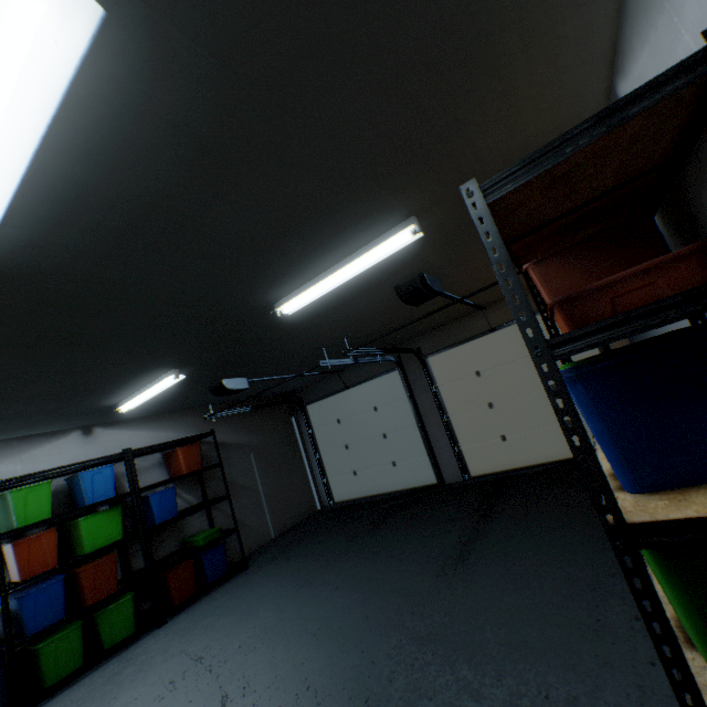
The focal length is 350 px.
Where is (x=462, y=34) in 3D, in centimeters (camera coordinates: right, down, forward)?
(34, -98, 109)

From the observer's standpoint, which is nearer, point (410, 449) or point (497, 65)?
point (497, 65)

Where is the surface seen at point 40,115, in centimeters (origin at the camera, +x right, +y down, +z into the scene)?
(-76, -58, 86)

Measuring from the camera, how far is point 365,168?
5.04 ft

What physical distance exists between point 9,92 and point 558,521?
4217 millimetres

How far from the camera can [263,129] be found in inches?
46.8

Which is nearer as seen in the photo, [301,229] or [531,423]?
[301,229]

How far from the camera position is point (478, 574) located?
9.27ft

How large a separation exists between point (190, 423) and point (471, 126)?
18.4 ft

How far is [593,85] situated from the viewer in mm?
1494

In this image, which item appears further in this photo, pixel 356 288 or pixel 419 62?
pixel 356 288

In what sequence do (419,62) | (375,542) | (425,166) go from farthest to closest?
(375,542), (425,166), (419,62)

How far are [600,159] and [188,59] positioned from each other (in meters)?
1.20

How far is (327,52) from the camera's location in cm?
101

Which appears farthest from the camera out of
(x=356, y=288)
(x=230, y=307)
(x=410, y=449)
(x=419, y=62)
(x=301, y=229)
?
(x=410, y=449)

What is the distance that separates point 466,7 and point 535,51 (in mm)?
385

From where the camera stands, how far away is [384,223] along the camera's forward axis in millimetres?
2043

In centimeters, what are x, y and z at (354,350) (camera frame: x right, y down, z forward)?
(1, -3, 435)

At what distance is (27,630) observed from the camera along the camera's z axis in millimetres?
3174

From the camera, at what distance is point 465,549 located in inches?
131

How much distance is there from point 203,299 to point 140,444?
378 centimetres

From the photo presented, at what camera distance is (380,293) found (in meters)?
3.22

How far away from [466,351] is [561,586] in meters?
3.67
